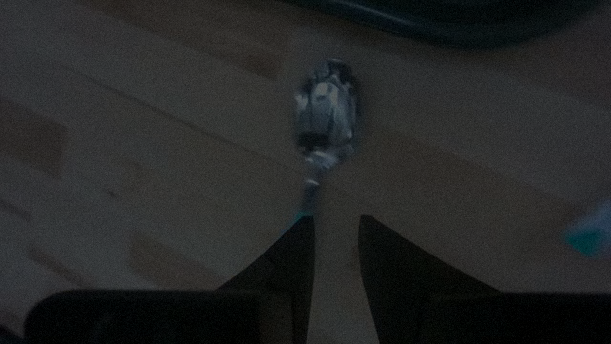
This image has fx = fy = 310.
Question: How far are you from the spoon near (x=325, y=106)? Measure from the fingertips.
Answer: 7.8 cm

